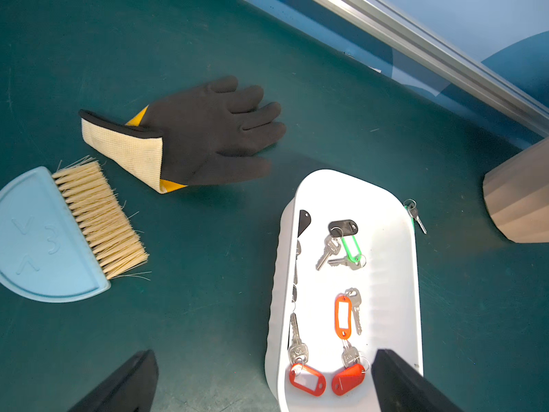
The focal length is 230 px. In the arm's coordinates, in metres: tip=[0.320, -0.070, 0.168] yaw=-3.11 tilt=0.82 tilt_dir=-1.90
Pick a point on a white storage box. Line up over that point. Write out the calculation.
White storage box: at (386, 281)
Spot straight below the gripper: (211, 314)
Error right in the image ≈ 0.206 m
Error up in the image ≈ 0.033 m
Image right, in the arm's axes = (cos(yaw), sin(yaw)) = (cos(-3.11), sin(-3.11)) = (-1.000, -0.032)
Image up, in the arm's axes = (-sin(yaw), cos(yaw)) = (0.032, -1.000)
Move = error right · image right + error up · image up = 0.206 · (-1.000, -0.032) + 0.033 · (0.032, -1.000) = (-0.205, -0.040) m
Target = tip + move = (0.320, -0.070) + (-0.205, -0.040) = (0.115, -0.110) m
Distance to move = √((-0.205)² + (-0.040)²) = 0.209 m
Lined up to begin with (within 0.02 m)? 0.209 ≥ 0.02, so no
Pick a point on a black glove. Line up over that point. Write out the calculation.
Black glove: at (208, 123)
Spot straight below the gripper: (211, 314)
Error right in the image ≈ -0.019 m
Error up in the image ≈ 0.189 m
Image right, in the arm's axes = (cos(yaw), sin(yaw)) = (cos(-3.11), sin(-3.11)) = (-1.000, -0.032)
Image up, in the arm's axes = (-sin(yaw), cos(yaw)) = (0.032, -1.000)
Move = error right · image right + error up · image up = -0.019 · (-1.000, -0.032) + 0.189 · (0.032, -1.000) = (0.025, -0.188) m
Target = tip + move = (0.320, -0.070) + (0.025, -0.188) = (0.345, -0.258) m
Distance to move = √(0.025² + (-0.188)²) = 0.190 m
Lined up to begin with (within 0.02 m)? 0.190 ≥ 0.02, so no
